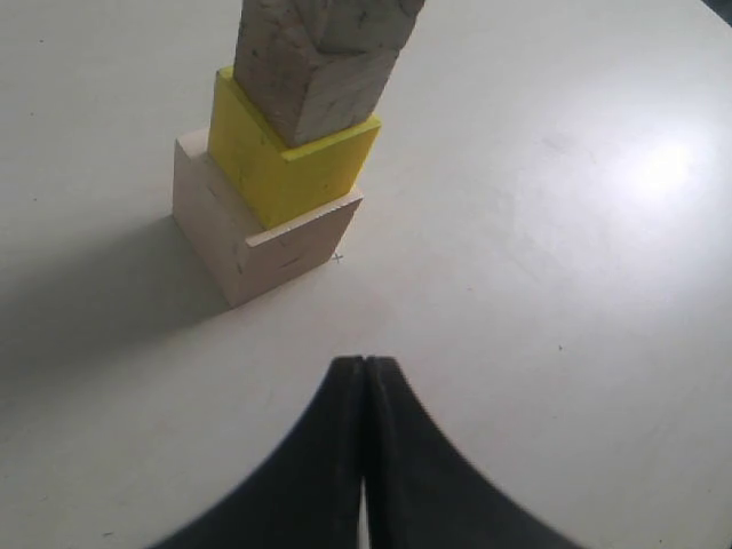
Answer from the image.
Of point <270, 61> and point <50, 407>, point <50, 407> is lower.
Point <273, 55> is 18 centimetres above the tabletop.
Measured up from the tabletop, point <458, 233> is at 0 centimetres.
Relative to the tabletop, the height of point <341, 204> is 8 centimetres.
